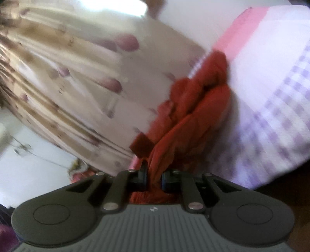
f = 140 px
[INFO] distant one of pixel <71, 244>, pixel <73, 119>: pixel <73, 119>
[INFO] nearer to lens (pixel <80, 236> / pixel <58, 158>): pixel <80, 236>
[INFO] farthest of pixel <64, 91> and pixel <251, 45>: pixel <64, 91>
